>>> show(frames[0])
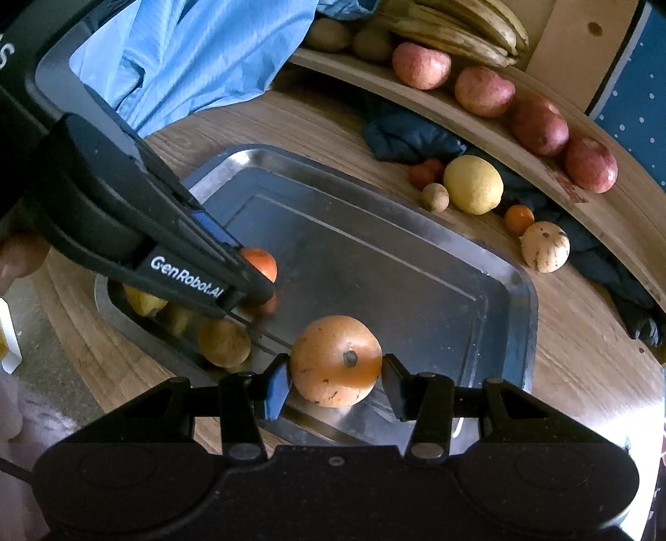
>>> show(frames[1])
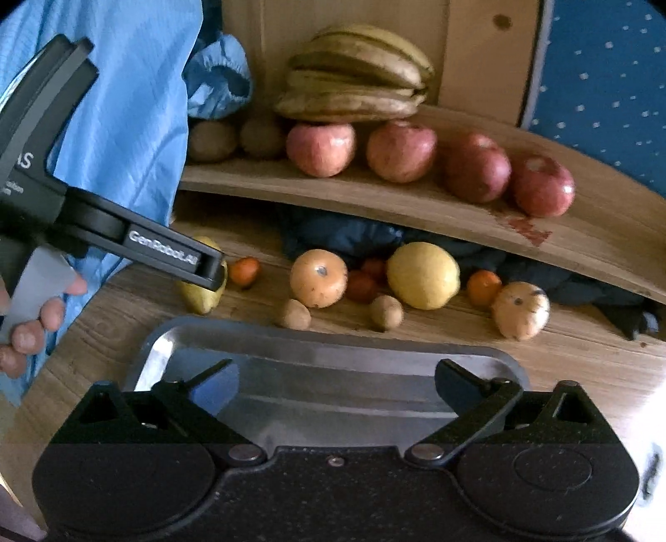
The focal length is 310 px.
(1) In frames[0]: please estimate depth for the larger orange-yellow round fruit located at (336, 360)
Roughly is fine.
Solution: Somewhere near 5 inches.
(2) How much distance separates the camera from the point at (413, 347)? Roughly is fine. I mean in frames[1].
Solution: 9 inches or so.
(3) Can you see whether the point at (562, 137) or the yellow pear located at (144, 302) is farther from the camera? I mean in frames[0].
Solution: The point at (562, 137) is the farther one.
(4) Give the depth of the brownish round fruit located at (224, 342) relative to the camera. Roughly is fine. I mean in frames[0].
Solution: It's about 6 inches away.
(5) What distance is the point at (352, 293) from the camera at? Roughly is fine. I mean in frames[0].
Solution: It's about 8 inches away.
